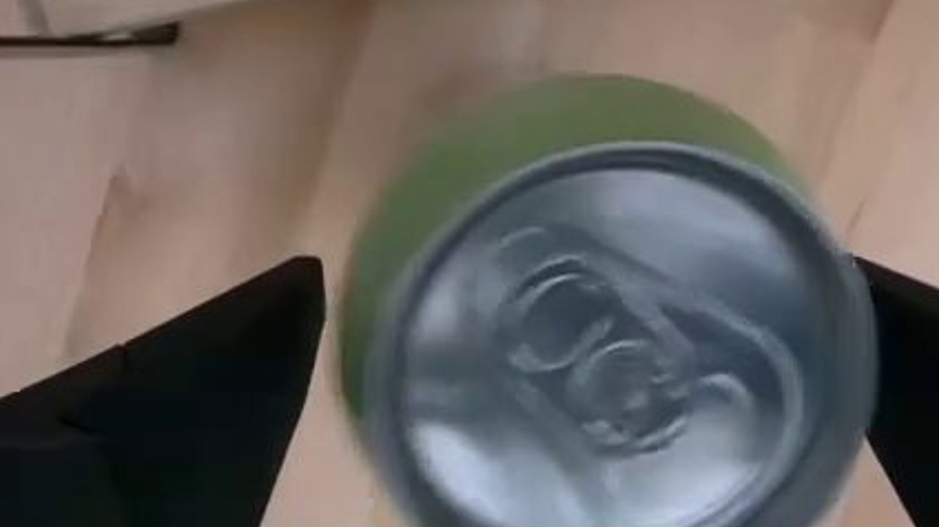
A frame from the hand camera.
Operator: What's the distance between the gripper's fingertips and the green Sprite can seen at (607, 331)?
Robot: 3.4 cm.
